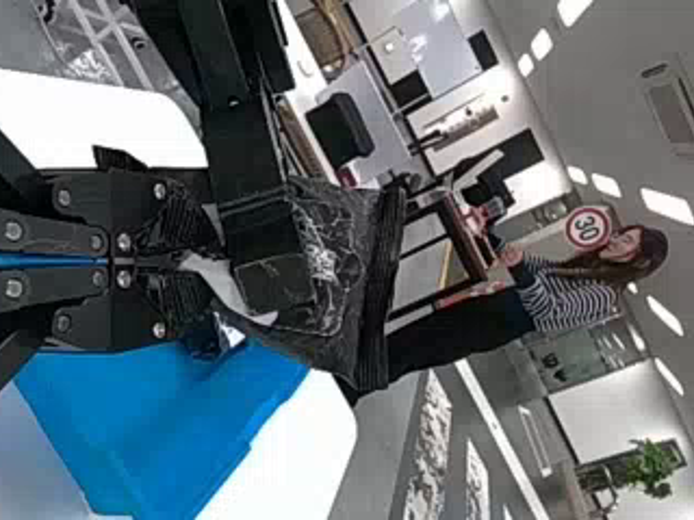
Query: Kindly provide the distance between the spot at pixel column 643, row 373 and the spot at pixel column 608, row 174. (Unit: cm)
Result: 281.2 cm
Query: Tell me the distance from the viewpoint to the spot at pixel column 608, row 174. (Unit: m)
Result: 5.251 m
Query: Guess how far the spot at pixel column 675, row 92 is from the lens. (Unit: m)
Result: 3.397 m
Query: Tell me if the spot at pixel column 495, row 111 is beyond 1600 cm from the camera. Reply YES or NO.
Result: NO
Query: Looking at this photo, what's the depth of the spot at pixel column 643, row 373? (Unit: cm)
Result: 610.1 cm
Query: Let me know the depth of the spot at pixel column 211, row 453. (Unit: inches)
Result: 15.5 in
